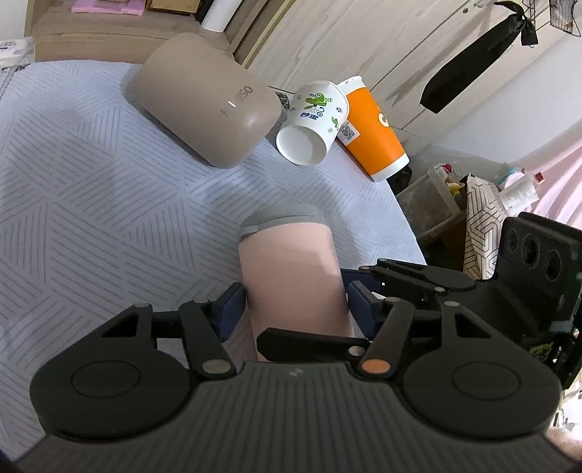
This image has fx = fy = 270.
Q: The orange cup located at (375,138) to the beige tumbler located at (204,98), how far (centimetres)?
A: Roughly 23 centimeters.
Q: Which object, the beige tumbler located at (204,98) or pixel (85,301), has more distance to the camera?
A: The beige tumbler located at (204,98).
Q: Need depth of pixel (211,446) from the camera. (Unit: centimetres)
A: Roughly 3 centimeters.
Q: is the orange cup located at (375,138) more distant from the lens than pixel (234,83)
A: Yep.
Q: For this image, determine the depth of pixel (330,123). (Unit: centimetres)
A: Roughly 25 centimeters.
